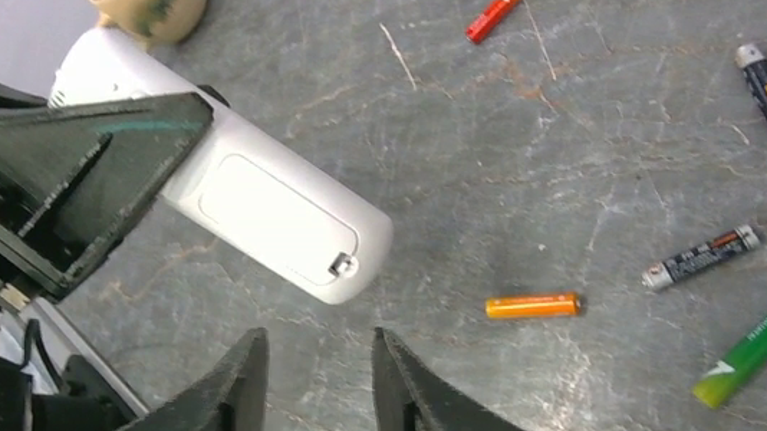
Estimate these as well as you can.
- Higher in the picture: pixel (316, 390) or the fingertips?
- the fingertips
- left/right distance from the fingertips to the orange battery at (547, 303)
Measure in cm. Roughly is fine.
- 11 centimetres to the right
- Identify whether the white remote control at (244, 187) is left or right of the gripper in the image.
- left
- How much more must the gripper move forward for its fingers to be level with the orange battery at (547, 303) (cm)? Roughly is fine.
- 7 centimetres
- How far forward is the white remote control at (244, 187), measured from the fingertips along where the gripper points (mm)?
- 80 millimetres
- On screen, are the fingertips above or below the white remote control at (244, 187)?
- below
